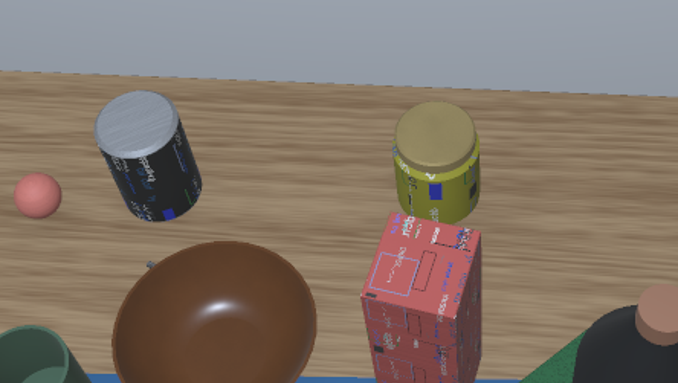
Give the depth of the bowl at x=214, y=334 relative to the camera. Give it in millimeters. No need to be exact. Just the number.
986
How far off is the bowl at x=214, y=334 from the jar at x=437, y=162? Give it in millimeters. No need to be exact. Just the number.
242
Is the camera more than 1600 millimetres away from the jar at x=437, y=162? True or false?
false
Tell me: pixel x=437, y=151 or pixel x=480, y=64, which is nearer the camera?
pixel x=437, y=151
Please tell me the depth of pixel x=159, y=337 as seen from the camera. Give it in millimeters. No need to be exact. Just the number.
979
